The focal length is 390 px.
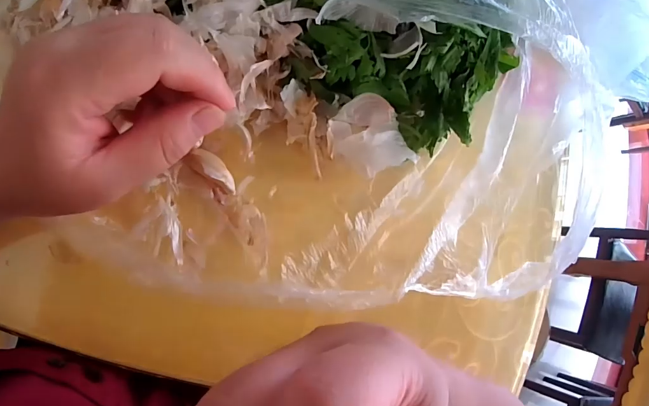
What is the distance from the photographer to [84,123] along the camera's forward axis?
0.366 feet

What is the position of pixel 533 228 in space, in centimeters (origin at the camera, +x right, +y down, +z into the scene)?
(19.6, 1.8, 32.5)

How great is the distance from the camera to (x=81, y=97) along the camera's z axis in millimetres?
103

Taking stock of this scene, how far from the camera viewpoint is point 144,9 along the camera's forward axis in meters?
0.180

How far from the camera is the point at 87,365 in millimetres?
182

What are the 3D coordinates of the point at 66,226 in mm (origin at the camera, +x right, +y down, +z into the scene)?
(-148, 11, 191)

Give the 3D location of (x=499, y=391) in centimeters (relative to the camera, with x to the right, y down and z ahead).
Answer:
(11.4, 11.1, 20.5)

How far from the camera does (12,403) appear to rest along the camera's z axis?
115 millimetres

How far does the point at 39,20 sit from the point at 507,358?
43.9 cm

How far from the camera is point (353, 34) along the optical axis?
22.1cm

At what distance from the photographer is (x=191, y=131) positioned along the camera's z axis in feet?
0.457

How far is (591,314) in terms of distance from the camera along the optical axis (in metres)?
0.913

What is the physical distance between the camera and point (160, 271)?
8.14 inches

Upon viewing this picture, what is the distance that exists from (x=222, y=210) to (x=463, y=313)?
204mm
